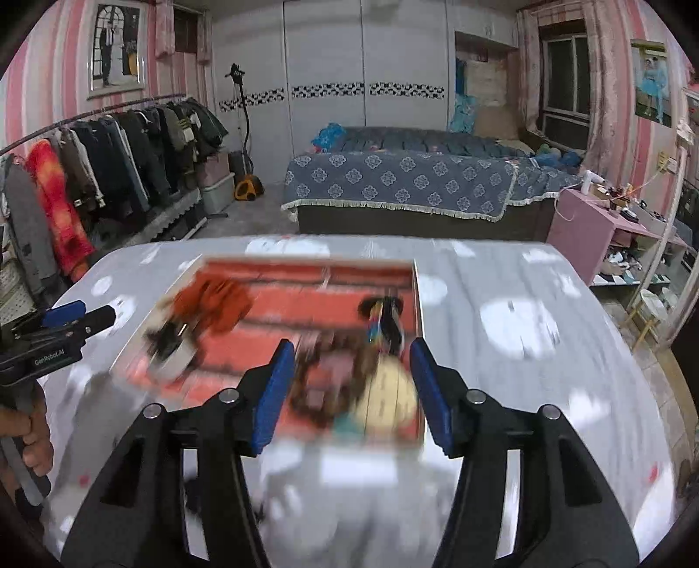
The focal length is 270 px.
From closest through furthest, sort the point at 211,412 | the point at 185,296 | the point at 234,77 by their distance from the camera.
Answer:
1. the point at 211,412
2. the point at 185,296
3. the point at 234,77

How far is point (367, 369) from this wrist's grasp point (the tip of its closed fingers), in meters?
0.078

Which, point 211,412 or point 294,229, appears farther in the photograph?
point 294,229

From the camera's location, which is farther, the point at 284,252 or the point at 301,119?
the point at 301,119

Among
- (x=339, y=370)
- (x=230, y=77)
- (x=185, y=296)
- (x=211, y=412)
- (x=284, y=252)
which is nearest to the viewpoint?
(x=211, y=412)

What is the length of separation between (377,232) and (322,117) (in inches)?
86.86

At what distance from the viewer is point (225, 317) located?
29.4 cm

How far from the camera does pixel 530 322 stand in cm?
27.5

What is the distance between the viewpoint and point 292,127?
2.913 m

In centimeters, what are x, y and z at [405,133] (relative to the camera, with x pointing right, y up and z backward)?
(64.2, 163.6, -269.3)

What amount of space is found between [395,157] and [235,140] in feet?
8.837

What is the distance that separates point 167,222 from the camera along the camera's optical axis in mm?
1799

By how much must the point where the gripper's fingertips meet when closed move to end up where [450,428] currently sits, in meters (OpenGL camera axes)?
(0.028, -0.006, 0.065)

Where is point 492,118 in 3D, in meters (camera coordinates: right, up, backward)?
(1.817, 2.024, -2.613)

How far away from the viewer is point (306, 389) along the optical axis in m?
0.222

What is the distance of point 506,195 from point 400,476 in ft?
5.176

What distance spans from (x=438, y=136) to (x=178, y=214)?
2793mm

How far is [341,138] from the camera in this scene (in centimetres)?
242.8

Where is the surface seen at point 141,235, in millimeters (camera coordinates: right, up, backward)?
(-1486, 305, -1496)

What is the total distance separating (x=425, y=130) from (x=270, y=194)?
6.541 ft

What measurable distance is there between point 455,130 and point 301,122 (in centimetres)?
190.6

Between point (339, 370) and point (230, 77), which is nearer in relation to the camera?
point (339, 370)

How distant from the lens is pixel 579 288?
0.309 metres

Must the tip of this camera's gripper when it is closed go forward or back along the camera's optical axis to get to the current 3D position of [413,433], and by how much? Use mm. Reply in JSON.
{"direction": "forward", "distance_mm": 48}

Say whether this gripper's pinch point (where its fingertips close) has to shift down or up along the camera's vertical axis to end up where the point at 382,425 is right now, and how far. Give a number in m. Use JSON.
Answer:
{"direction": "down", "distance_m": 0.074}

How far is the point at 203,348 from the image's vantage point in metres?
0.277

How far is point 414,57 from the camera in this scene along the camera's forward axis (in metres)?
2.301
